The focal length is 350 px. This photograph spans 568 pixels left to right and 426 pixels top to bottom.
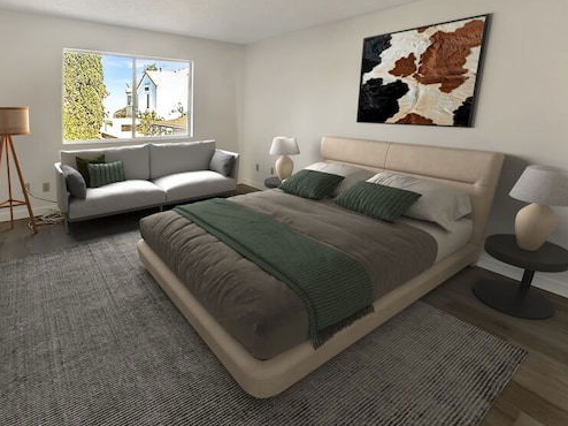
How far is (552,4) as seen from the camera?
8.83 feet

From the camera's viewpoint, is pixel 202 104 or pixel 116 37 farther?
pixel 202 104

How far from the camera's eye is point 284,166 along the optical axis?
4657 mm

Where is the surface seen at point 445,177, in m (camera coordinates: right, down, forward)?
(1.52, -0.32, 3.31)

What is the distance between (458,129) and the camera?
3.33 meters

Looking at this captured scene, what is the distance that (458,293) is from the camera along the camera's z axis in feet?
9.27

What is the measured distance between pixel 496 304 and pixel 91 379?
274cm

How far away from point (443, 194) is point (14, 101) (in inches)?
185

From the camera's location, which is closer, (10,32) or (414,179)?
(414,179)

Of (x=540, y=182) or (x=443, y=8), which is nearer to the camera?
(x=540, y=182)

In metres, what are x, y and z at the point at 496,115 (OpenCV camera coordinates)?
(1.84, -0.84, 3.08)

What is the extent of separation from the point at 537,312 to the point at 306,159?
3.18 meters

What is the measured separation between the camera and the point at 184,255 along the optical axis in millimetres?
2275

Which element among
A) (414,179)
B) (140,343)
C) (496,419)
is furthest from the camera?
(414,179)

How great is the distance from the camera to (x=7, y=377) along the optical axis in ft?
5.82

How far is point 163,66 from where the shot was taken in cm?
530

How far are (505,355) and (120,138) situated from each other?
5132mm

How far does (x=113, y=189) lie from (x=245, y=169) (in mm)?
2629

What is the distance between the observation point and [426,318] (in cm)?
244

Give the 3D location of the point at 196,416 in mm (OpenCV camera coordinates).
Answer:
(-411, 951, 1598)

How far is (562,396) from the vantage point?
1797mm

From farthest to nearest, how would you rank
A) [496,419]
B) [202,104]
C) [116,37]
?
1. [202,104]
2. [116,37]
3. [496,419]

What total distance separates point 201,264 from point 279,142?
2776 mm
